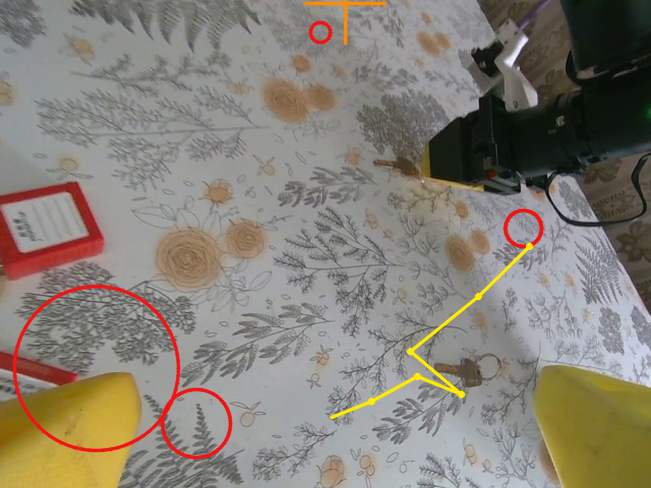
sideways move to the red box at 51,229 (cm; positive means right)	-14.3
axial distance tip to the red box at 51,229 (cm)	11.3
